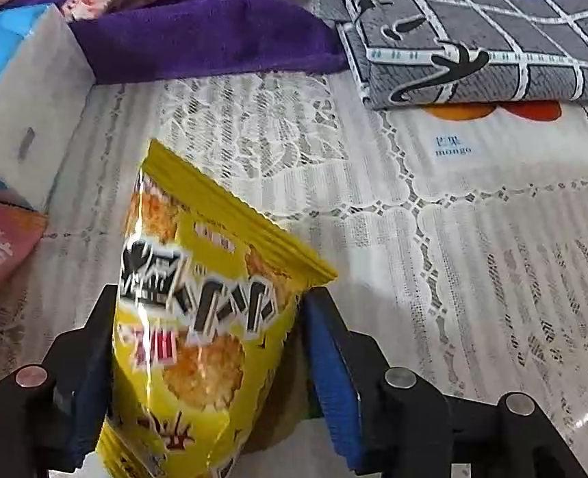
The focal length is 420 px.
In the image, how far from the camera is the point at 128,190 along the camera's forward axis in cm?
15.8

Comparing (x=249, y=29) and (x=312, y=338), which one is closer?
(x=312, y=338)

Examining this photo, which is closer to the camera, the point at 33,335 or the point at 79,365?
the point at 79,365

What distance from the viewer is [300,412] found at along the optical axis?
0.115 meters

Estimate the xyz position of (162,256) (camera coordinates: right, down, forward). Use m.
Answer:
(-0.027, 0.004, 0.086)

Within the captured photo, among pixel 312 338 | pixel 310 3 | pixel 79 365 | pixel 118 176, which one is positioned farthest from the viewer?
pixel 310 3

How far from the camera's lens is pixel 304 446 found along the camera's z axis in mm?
110

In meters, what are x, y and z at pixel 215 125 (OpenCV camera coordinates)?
(-0.033, -0.049, 0.174)

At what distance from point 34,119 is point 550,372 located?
0.693 feet

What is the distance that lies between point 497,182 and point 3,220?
196mm

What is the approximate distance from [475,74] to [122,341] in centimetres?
15.7

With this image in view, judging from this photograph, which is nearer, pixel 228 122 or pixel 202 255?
pixel 202 255

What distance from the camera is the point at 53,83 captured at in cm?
15.1

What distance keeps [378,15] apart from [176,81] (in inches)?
3.99

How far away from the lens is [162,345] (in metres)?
0.082

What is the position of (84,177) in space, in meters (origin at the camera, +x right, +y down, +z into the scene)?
(-0.088, -0.025, 0.162)

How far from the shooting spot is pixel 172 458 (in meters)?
0.079

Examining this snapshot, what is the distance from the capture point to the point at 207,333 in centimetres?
8.6

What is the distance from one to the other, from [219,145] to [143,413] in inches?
4.59

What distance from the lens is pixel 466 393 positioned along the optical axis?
0.117 meters

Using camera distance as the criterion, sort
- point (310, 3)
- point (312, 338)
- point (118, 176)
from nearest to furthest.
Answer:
1. point (312, 338)
2. point (118, 176)
3. point (310, 3)

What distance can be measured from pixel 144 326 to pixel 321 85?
0.142m

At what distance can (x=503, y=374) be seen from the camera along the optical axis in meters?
0.119
